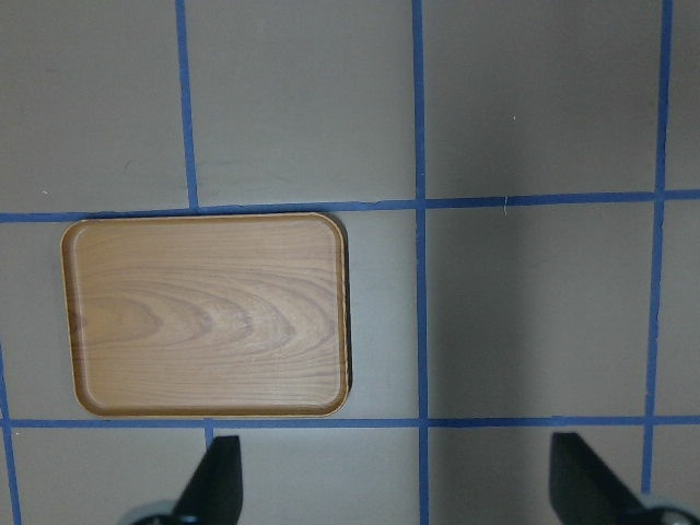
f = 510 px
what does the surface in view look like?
grey with a grid of blue lines
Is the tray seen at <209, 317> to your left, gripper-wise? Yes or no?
Yes.
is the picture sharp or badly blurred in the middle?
fairly sharp
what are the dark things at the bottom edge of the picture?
the gripper's fingers
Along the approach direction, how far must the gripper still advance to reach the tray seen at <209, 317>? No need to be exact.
39 cm.
